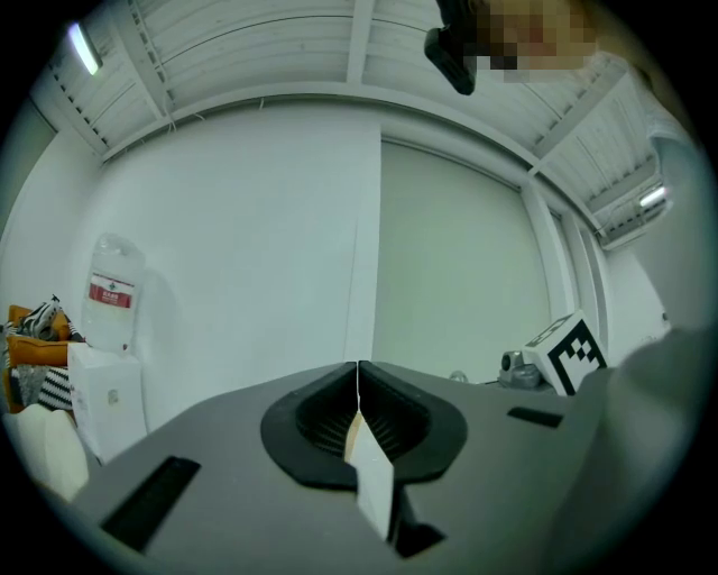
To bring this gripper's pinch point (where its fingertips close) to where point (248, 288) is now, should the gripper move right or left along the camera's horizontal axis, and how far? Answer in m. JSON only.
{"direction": "left", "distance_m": 0.402}

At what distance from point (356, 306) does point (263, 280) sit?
1.137 ft

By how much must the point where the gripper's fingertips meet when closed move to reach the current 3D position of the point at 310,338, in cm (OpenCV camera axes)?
(-16.4, 12.7, 42.1)

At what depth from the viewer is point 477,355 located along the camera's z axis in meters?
0.713

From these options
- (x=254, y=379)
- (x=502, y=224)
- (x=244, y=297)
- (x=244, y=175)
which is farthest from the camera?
(x=502, y=224)

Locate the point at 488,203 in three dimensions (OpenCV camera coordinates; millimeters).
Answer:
(996, -611, 1028)

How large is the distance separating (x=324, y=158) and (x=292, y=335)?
84.4cm

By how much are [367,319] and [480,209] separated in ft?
3.762

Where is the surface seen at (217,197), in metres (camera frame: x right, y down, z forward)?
(-0.684, -0.423, 0.628)

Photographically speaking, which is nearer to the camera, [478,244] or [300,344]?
[300,344]

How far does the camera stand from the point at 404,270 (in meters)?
0.784

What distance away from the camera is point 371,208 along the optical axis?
0.684m

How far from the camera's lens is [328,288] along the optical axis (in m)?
0.581

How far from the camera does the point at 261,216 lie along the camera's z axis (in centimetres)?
62.7

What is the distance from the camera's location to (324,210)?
0.662m

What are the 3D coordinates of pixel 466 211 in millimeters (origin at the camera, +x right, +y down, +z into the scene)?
(716, -478, 957)

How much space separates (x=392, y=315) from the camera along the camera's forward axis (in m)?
0.720

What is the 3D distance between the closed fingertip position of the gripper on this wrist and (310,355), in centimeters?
47.2

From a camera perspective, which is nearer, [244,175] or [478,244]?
[244,175]

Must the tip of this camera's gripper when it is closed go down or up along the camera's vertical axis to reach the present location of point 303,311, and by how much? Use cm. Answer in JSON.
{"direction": "down", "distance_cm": 4.0}

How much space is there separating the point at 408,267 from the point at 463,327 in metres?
0.408

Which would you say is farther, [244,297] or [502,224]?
[502,224]

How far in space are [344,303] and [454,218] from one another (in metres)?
0.872

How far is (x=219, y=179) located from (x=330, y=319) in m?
0.933

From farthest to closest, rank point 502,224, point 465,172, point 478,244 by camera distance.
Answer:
point 465,172
point 502,224
point 478,244

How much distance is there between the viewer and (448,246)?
33.67 inches

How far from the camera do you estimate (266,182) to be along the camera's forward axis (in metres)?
0.674
